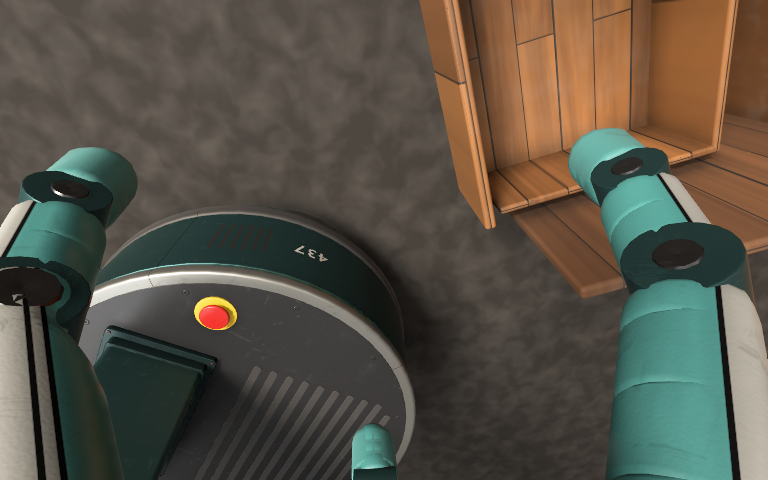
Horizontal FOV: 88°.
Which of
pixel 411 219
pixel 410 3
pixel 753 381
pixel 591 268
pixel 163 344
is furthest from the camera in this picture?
pixel 411 219

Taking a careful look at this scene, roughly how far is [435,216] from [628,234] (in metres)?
0.620

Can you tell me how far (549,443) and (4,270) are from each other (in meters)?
1.211

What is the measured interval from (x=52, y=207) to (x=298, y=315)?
0.402 m

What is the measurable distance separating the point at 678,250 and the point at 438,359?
0.837 m

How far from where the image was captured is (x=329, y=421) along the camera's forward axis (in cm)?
56.4

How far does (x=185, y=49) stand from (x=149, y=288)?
13.26 inches

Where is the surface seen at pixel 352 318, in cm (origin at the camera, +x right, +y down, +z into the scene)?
(-3.8, 9.5, 48.2)

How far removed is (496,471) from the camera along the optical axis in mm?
1078

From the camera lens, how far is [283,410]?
54.7 centimetres

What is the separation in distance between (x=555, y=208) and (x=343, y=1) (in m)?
0.394

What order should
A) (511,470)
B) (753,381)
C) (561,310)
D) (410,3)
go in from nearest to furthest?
(753,381)
(410,3)
(561,310)
(511,470)

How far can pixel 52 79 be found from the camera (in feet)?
1.820

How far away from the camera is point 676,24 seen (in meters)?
0.474

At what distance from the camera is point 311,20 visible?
21.44 inches

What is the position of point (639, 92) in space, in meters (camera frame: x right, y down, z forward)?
(0.358, -0.207, 0.555)

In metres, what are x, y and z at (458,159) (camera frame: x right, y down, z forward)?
(0.100, -0.108, 0.534)

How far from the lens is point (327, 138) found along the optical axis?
622 millimetres

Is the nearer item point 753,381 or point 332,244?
point 753,381

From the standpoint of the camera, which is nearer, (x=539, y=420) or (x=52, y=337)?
(x=52, y=337)

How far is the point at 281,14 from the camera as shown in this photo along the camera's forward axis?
1.767 feet

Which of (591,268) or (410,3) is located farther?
(410,3)

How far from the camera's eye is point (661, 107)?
53.9 centimetres
